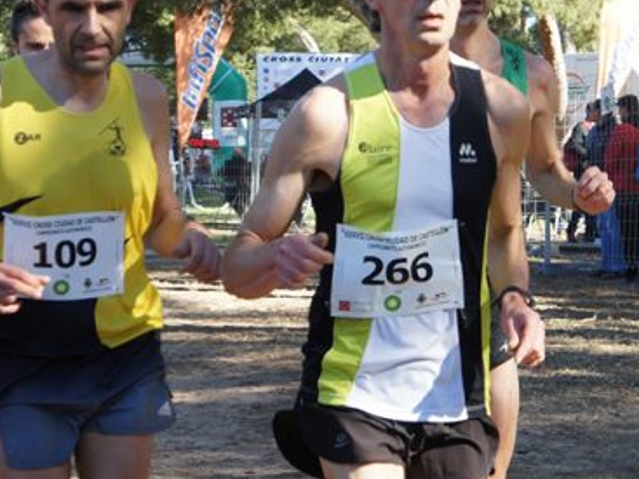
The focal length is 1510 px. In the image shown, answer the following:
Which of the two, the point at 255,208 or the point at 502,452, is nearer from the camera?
the point at 255,208

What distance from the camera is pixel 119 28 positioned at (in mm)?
4011

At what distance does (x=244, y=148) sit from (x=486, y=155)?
20282 millimetres

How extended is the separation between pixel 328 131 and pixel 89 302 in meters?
0.84

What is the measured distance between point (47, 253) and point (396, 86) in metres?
0.99

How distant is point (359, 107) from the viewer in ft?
11.8

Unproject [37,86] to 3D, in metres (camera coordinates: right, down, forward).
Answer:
(-0.73, -0.40, 3.98)

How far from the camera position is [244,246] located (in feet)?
11.8

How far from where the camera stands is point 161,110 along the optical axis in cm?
418

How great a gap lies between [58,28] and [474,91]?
1093 millimetres

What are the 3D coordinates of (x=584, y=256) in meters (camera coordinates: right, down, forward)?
(3.61, 0.24, 20.39)

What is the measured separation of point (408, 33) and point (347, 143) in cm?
30

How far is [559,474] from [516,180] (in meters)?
3.63

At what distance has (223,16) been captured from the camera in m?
28.5

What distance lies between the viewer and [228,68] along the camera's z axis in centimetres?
3166

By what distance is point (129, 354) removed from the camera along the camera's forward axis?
399cm

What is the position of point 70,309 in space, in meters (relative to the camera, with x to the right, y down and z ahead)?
(-0.64, 0.18, 3.93)

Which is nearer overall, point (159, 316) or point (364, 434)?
point (364, 434)

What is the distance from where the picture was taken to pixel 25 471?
150 inches

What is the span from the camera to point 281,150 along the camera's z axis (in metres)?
3.56
